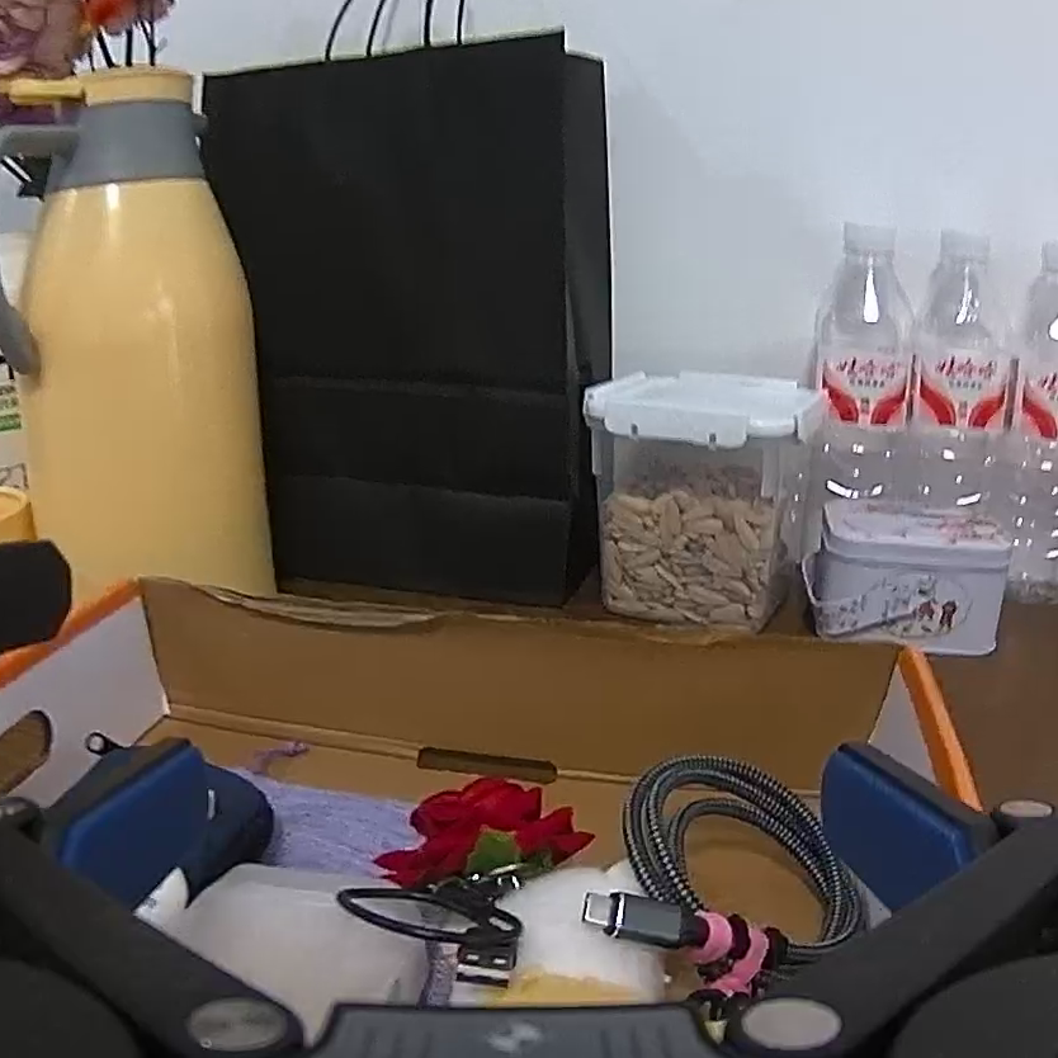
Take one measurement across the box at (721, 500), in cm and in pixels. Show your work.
True size ≈ 10.9 cm
Endpoints: (600, 491), (799, 506)
Size in pixels = √((799 − 600)² + (506 − 491)²) = 200 px
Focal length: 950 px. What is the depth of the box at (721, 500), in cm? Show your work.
Distance from the camera = focal length × true size ÷ size in pixels = 950 × 10.9 ÷ 200 = 51.8 cm
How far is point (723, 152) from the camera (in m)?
0.558
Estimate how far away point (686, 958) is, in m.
0.225
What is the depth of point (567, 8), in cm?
55.3
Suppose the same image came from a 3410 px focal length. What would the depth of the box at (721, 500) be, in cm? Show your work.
Distance from the camera = focal length × true size ÷ size in pixels = 3410 × 10.9 ÷ 200 = 185.8 cm
